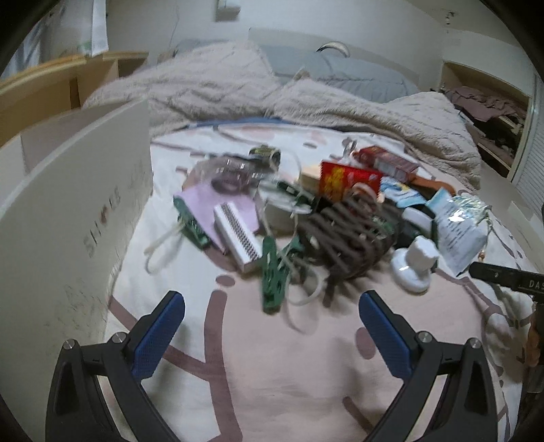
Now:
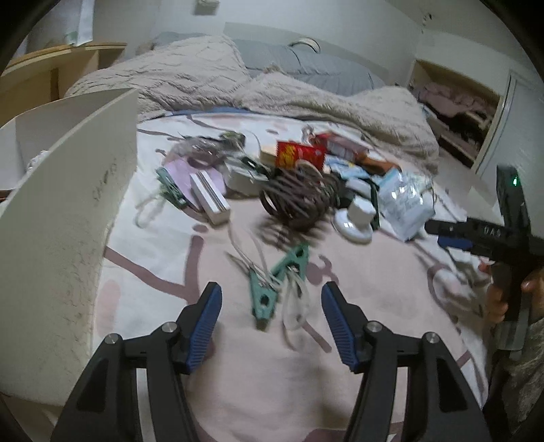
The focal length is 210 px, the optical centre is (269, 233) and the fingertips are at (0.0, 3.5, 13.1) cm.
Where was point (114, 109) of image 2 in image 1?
[115, 123]
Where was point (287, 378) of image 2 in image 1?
out of view
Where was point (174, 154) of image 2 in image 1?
[196, 177]
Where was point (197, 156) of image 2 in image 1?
[223, 179]
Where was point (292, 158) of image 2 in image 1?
[340, 183]
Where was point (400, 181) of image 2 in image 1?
[451, 204]
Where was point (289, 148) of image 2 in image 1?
[336, 171]
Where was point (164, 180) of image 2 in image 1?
[181, 212]
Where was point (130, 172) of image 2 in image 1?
[143, 197]
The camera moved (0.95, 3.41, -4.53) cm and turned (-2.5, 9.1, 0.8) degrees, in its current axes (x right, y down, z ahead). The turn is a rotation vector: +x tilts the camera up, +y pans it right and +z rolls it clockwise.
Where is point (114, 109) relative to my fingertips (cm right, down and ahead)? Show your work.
Same point in image 1: (115, 123)
Lens distortion: large, but it mostly cancels out here
Without the rotation = (115, 123) rotated by (2.5, -9.1, -0.8) degrees = (49, 96)
Disparity in x = 49 - 114 = -65 px
Pixels from centre = 49 - 269 = -220 px
Depth = (focal length * move right - pixels from centre * move ahead) / disparity = (210 * 0.95 - (-220) * (-4.53)) / (-65) = (199.5 - 996.6) / (-65) = -797.1 / (-65) = 12.3 cm
Right of the camera ~ -13.9 cm
Down from the camera ~ -11.1 cm
From the fingertips = (right, down, depth) - fingertips = (-13.9, -11.1, 12.3) - (0.0, 3.5, 13.1) = (-13.9, -14.6, -0.8) cm
Between the fingers? no
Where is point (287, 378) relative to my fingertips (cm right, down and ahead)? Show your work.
Same point in image 1: out of view, so can't triangulate
Estimated depth ~ 11.4 cm
Right of the camera ~ 1.2 cm
Down from the camera ~ 9.6 cm
From the fingertips = (right, down, depth) - fingertips = (1.2, 9.6, 11.4) - (0.0, 3.5, 13.1) = (1.2, 6.1, -1.7) cm
Between the fingers? no
